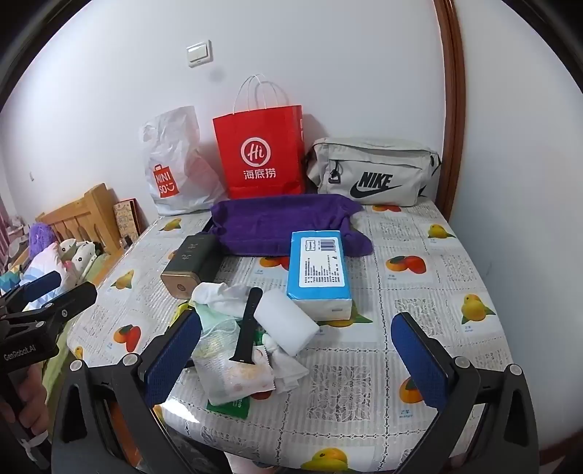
Question: Tell me the distance between the camera and point (x=278, y=332). I need it in inches. A rough figure will do.
Answer: Approx. 11 inches.

Question: which one is more distant point (x=122, y=284) or point (x=349, y=89)
Answer: Point (x=349, y=89).

Question: Which sits further from the lens, point (x=225, y=309) or point (x=288, y=399)?
Answer: Point (x=225, y=309).

